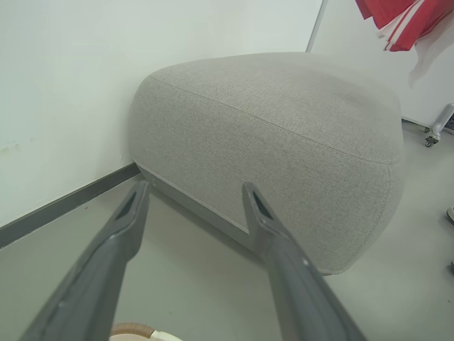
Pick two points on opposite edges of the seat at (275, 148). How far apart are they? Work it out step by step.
Real size ≈ 52.2 cm
Edges: (134, 97), (402, 194)
Size in pixels = √((402 - 134)² + (194 - 97)²) = 285 px
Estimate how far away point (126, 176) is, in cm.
68.3
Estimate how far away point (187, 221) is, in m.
0.60
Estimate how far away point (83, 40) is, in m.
0.42
